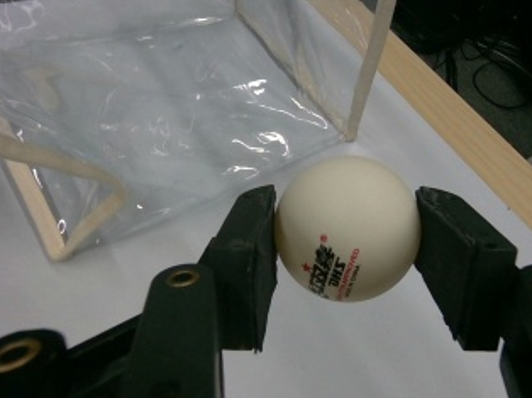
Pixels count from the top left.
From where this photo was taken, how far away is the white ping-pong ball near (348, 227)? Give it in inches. 2.9
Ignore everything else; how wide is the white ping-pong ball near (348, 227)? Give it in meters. 0.033
